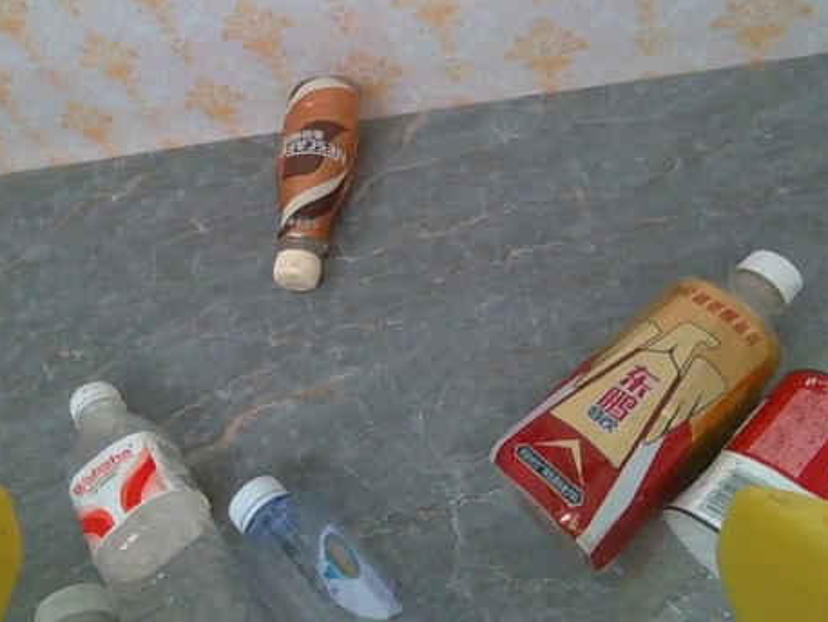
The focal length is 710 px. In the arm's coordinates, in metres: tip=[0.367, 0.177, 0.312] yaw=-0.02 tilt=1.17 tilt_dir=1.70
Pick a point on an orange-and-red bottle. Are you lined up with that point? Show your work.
Orange-and-red bottle: at (649, 405)
Spot straight below the gripper: below the picture
Error right in the picture ≈ 0.055 m
Error up in the picture ≈ 0.118 m
Picture right, in the arm's axes = (cos(yaw), sin(yaw)) = (cos(-0.02), sin(-0.02)) = (1.000, -0.020)
Picture up, in the arm's axes = (-sin(yaw), cos(yaw)) = (0.020, 1.000)
Move = error right × picture right + error up × picture up = 0.055 × (1.000, -0.020) + 0.118 × (0.020, 1.000) = (0.057, 0.117) m
Goal = tip + move = (0.367, 0.177) + (0.057, 0.117) = (0.424, 0.294) m
Distance to move = √(0.057² + 0.117²) = 0.130 m
Lined up (within 0.02 m)? 0.130 ≥ 0.02, so no
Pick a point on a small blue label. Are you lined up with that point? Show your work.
Small blue label: at (357, 581)
Spot straight below the gripper: below the picture
Error right in the picture ≈ -0.108 m
Error up in the picture ≈ 0.072 m
Picture right, in the arm's axes = (cos(yaw), sin(yaw)) = (cos(-0.02), sin(-0.02)) = (1.000, -0.020)
Picture up, in the arm's axes = (-sin(yaw), cos(yaw)) = (0.020, 1.000)
Move = error right × picture right + error up × picture up = -0.108 × (1.000, -0.020) + 0.072 × (0.020, 1.000) = (-0.107, 0.074) m
Goal = tip + move = (0.367, 0.177) + (-0.107, 0.074) = (0.260, 0.251) m
Distance to move = √((-0.107)² + 0.074²) = 0.130 m
Lined up (within 0.02 m)? 0.130 ≥ 0.02, so no
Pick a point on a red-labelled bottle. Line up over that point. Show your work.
Red-labelled bottle: at (816, 450)
Spot straight below the gripper: below the picture
Error right in the picture ≈ 0.114 m
Error up in the picture ≈ 0.089 m
Picture right, in the arm's axes = (cos(yaw), sin(yaw)) = (cos(-0.02), sin(-0.02)) = (1.000, -0.020)
Picture up, in the arm's axes = (-sin(yaw), cos(yaw)) = (0.020, 1.000)
Move = error right × picture right + error up × picture up = 0.114 × (1.000, -0.020) + 0.089 × (0.020, 1.000) = (0.116, 0.087) m
Goal = tip + move = (0.367, 0.177) + (0.116, 0.087) = (0.483, 0.264) m
Distance to move = √(0.116² + 0.087²) = 0.145 m
Lined up before moving (within 0.02 m)? 0.145 ≥ 0.02, so no
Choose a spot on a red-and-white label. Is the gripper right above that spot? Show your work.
Red-and-white label: at (142, 495)
Spot straight below the gripper: below the picture
Error right in the picture ≈ -0.209 m
Error up in the picture ≈ 0.109 m
Picture right, in the arm's axes = (cos(yaw), sin(yaw)) = (cos(-0.02), sin(-0.02)) = (1.000, -0.020)
Picture up, in the arm's axes = (-sin(yaw), cos(yaw)) = (0.020, 1.000)
Move = error right × picture right + error up × picture up = -0.209 × (1.000, -0.020) + 0.109 × (0.020, 1.000) = (-0.207, 0.113) m
Goal = tip + move = (0.367, 0.177) + (-0.207, 0.113) = (0.160, 0.290) m
Distance to move = √((-0.207)² + 0.113²) = 0.236 m
Lined up (within 0.02 m)? 0.236 ≥ 0.02, so no
